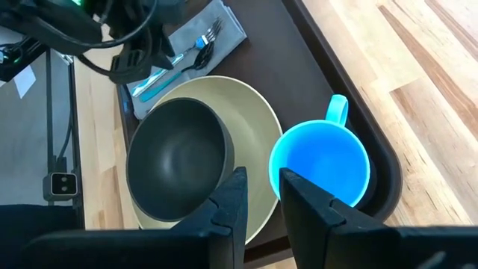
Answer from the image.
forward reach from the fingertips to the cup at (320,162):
14.3 centimetres
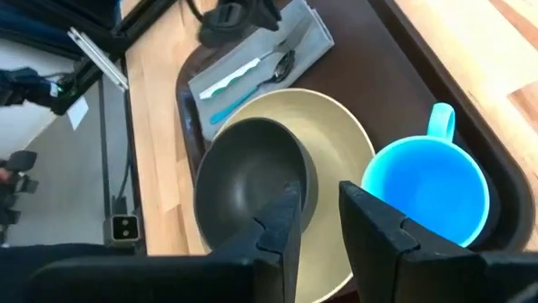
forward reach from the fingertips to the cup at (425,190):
14.3 centimetres
